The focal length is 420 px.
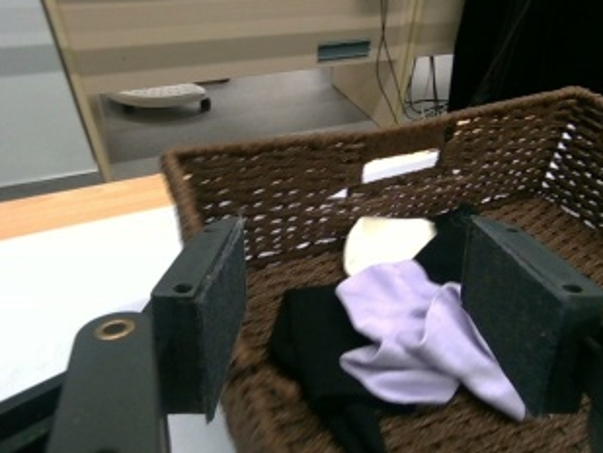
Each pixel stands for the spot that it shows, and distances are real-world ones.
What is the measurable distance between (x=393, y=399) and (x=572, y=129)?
0.323m

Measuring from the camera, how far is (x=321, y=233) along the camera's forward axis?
36.2cm

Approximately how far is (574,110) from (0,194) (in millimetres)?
1547

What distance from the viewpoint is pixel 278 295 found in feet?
1.093

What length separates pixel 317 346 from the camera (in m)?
0.277

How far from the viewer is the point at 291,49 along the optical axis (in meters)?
1.492

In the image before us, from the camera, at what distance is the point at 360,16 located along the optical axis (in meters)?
1.501

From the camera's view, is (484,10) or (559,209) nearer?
(559,209)

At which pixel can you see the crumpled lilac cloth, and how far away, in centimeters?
(424,338), 25.3 centimeters

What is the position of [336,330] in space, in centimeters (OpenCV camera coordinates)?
(2.4, 7.1, 28.9)

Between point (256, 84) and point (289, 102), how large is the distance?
0.271 m

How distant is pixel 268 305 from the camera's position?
0.326m

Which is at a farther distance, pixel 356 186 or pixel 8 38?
pixel 8 38

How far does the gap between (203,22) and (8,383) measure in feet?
4.280

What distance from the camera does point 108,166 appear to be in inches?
58.61

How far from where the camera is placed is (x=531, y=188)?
17.54 inches

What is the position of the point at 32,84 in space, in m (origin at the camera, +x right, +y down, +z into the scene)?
(-0.774, -0.407, 1.217)

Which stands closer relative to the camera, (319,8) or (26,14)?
(26,14)
